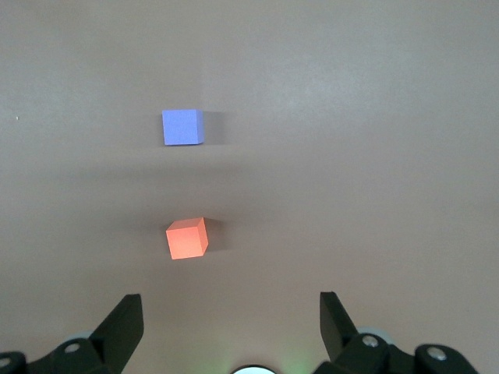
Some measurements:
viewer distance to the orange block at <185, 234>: 57.0 cm.
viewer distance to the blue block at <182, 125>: 52.2 cm.
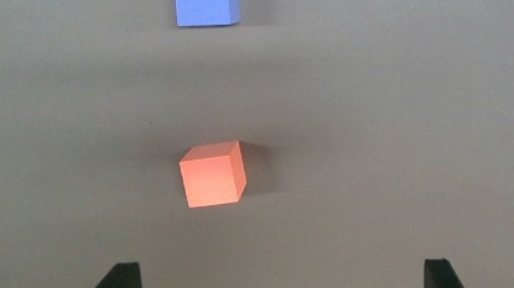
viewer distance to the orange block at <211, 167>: 57.0 cm.
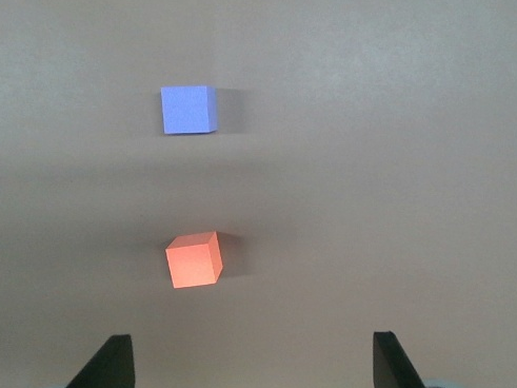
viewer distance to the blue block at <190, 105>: 52.4 cm.
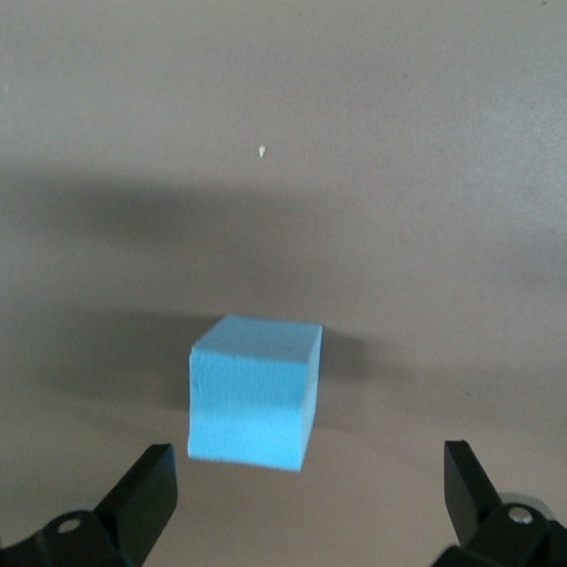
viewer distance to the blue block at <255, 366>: 20.8 cm.
